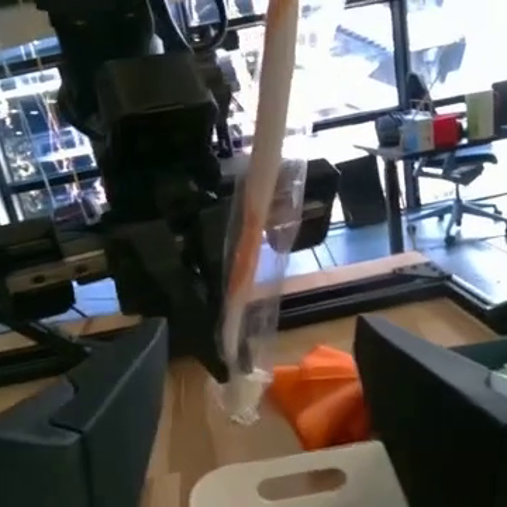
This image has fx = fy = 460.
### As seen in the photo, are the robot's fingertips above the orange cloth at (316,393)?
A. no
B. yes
B. yes

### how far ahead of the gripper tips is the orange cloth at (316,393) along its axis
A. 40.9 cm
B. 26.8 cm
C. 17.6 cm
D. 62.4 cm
B. 26.8 cm

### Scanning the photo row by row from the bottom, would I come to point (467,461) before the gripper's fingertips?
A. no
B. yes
B. yes

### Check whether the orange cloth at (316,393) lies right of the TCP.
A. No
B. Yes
B. Yes

